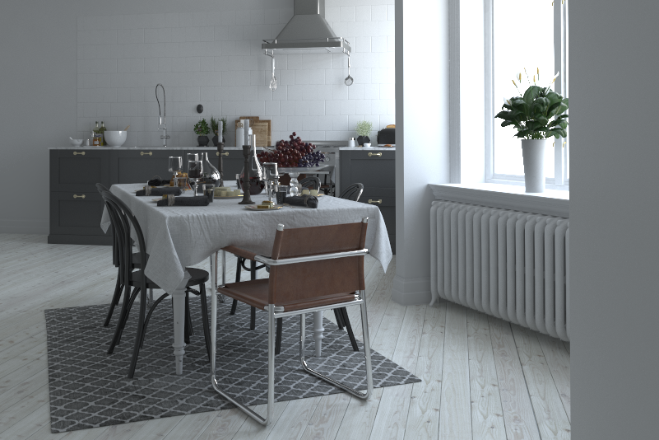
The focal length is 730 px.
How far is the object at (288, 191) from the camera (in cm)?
434.0
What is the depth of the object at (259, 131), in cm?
801.0
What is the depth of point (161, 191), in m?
4.17
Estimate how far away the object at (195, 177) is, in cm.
387.0
